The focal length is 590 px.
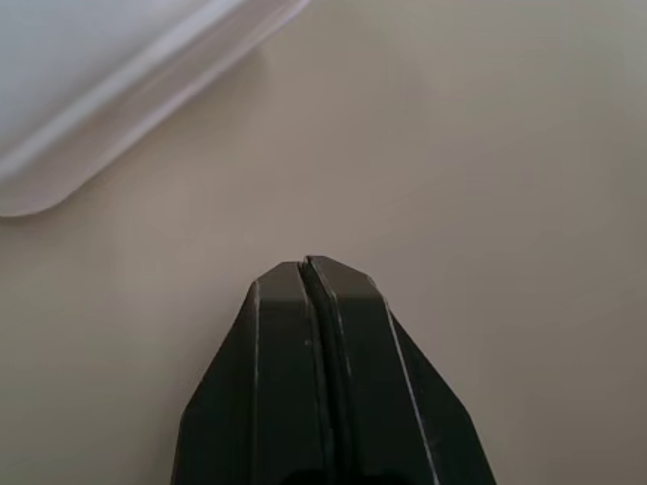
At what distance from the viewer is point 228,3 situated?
8.3 cm

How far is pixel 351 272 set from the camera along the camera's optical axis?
82 millimetres

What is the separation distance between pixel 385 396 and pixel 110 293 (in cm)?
5.9

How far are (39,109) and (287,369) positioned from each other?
47 millimetres

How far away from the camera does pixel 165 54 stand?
0.08 metres

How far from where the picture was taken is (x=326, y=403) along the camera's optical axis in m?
0.06

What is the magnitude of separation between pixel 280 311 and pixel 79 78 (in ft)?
0.14

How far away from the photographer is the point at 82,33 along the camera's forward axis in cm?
7.6

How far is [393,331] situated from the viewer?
6.9 cm

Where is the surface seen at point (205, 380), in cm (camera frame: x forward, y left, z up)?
(6.5, 1.3, -1.5)

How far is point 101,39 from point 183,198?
4.1cm

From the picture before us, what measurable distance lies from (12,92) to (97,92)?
0.01 m

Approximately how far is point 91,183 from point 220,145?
0.089 ft

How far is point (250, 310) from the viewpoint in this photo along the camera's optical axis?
74 millimetres

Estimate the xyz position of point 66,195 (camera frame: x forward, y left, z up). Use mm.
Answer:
(100, 46, 8)

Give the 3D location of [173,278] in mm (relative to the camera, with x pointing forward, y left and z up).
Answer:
(105, 27, -7)

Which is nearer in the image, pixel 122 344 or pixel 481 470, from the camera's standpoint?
pixel 481 470

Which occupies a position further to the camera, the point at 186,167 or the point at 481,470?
the point at 186,167

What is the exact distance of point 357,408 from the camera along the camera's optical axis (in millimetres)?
60

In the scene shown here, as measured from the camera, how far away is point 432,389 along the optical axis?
2.56 inches
